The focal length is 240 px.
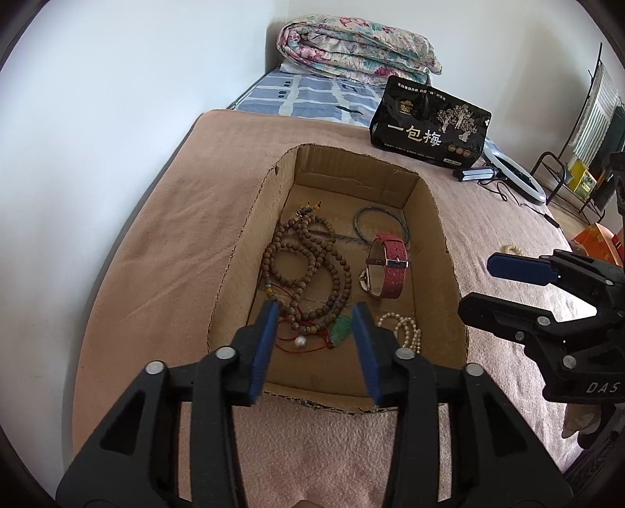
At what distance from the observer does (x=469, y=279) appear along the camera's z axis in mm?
258

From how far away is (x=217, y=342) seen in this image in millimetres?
130

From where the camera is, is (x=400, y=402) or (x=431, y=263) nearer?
(x=400, y=402)

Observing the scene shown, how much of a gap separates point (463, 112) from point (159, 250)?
0.533 metres

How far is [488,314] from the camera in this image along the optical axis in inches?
3.79

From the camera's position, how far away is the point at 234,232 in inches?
9.95

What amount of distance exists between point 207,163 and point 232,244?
0.166 meters

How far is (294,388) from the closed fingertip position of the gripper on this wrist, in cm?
8.2

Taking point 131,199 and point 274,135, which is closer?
point 131,199

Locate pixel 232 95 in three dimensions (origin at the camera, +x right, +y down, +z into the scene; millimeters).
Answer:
(-229, -424, 555)

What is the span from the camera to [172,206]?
0.866 feet

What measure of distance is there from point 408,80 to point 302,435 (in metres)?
0.497

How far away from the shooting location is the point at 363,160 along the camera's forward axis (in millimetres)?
278

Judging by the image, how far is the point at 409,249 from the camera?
0.876ft

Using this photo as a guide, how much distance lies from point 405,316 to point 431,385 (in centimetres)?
16.6

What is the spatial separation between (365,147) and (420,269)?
285 mm

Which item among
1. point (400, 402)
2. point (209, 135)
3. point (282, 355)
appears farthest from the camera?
point (209, 135)

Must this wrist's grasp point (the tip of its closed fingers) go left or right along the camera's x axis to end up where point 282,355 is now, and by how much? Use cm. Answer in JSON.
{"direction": "left", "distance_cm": 2.4}

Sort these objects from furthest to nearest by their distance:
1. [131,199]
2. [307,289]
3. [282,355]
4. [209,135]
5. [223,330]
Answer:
[209,135] → [131,199] → [307,289] → [282,355] → [223,330]

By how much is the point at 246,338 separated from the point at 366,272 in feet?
0.548

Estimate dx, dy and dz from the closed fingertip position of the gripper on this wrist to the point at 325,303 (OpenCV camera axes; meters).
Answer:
(0.011, 0.016, 0.082)

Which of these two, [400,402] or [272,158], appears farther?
[272,158]

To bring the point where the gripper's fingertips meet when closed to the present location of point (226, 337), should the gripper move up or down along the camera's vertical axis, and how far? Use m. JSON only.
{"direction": "down", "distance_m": 0.026}

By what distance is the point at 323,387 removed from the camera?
0.545 feet

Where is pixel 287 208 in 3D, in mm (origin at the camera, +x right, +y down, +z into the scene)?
(-31, -44, 278)

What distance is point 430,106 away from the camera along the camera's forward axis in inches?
13.85

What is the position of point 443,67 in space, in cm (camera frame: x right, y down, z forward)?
(85.7, -117.6, 108.6)
